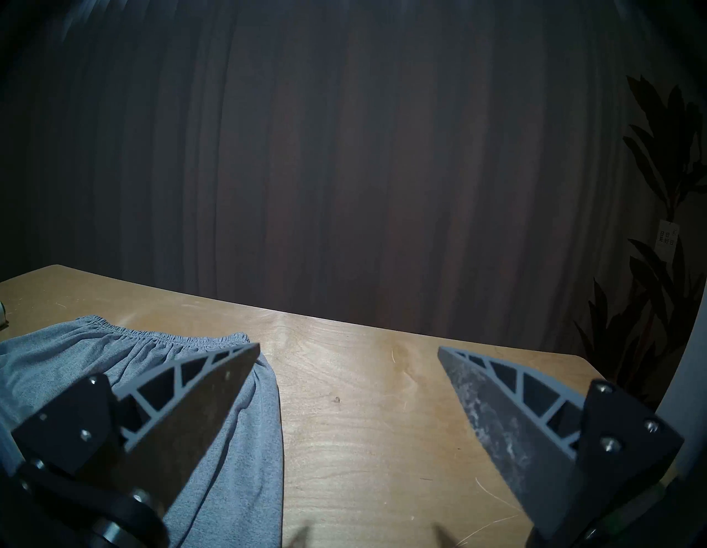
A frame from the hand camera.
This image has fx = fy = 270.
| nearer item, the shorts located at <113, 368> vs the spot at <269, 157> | The shorts located at <113, 368>. |
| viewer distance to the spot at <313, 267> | 1114 millimeters. |
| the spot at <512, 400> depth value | 65 millimeters. |
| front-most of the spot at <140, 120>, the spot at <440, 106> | The spot at <440, 106>. |
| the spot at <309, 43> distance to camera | 910 millimeters. |
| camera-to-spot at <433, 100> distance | 885 millimeters. |
